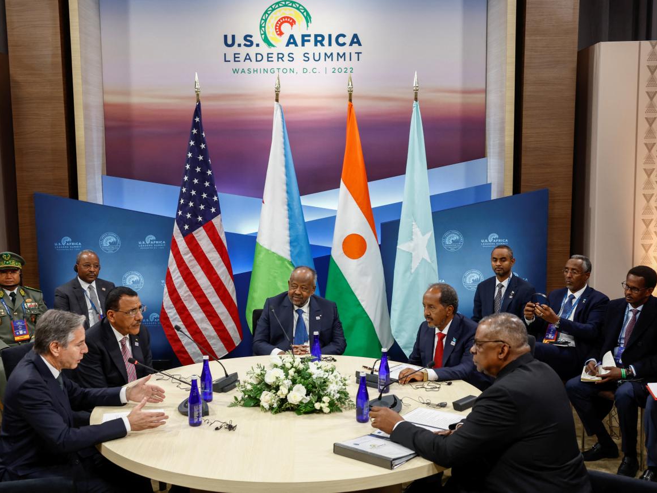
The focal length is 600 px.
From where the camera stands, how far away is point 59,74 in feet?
19.6

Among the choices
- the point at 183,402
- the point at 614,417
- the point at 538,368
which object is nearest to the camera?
the point at 538,368

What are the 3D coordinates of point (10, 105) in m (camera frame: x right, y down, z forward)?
(-3.34, -1.48, 6.31)

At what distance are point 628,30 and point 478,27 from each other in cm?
200

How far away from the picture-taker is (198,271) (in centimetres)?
572

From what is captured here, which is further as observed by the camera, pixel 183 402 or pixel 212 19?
pixel 212 19

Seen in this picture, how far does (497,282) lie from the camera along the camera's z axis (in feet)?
17.7

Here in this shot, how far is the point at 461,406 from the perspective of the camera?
321 centimetres

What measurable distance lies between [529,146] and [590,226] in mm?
991

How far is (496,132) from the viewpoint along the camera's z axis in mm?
6423

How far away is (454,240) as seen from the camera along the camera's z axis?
239 inches

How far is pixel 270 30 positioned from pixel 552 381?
5.10m

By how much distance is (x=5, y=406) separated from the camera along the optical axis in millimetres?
2783

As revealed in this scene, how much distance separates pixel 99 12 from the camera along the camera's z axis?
21.1 ft

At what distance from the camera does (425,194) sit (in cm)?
586

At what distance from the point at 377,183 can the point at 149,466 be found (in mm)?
4666

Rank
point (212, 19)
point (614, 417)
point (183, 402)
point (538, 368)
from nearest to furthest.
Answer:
point (538, 368) < point (183, 402) < point (614, 417) < point (212, 19)

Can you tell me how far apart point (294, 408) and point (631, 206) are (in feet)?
14.1

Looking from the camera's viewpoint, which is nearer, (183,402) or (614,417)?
(183,402)

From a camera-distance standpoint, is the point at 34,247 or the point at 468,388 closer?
the point at 468,388

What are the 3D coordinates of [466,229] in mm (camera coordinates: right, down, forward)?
(1377, -171, 6045)

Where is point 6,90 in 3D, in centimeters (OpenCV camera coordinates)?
(-337, -164, 629)

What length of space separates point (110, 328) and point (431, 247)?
10.4 feet
